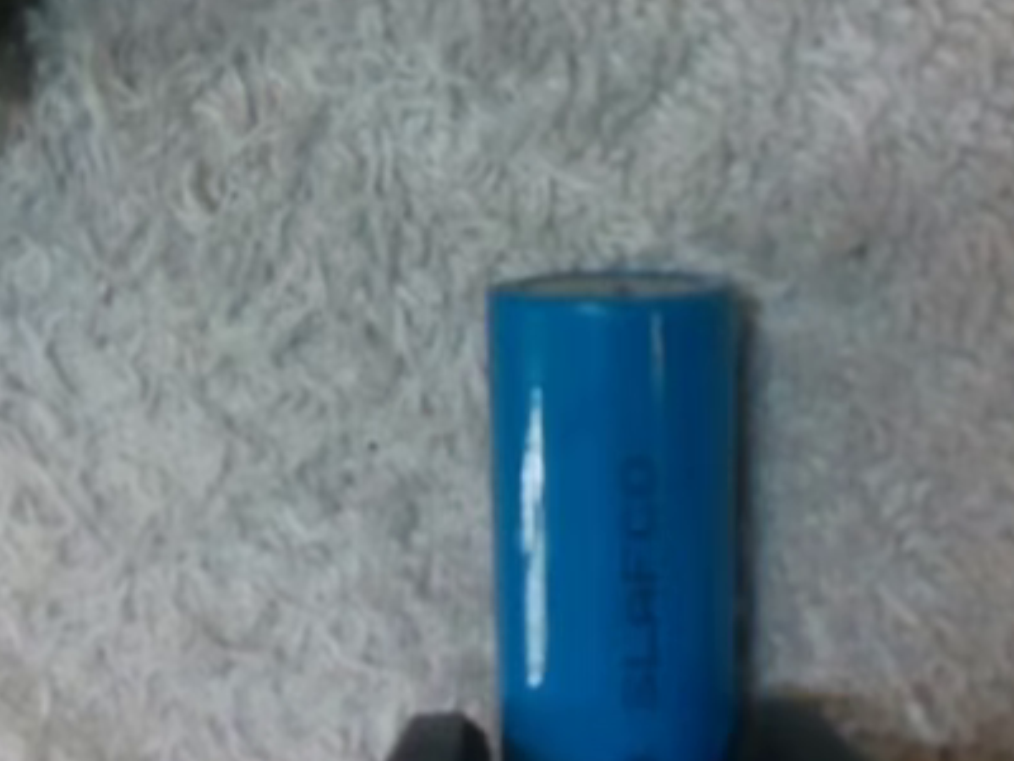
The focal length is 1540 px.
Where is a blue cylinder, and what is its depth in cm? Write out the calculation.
Location: (612, 366)
Endpoints: (498, 604), (733, 604)
Size in the image = 733 - 498 = 235 px
True size ≈ 1.4 cm
Depth = focal length × true size / size in the image = 1540 × 1.4 / 235 = 9.2 cm
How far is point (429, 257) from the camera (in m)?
0.13
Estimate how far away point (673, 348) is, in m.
0.09
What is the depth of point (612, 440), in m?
0.09
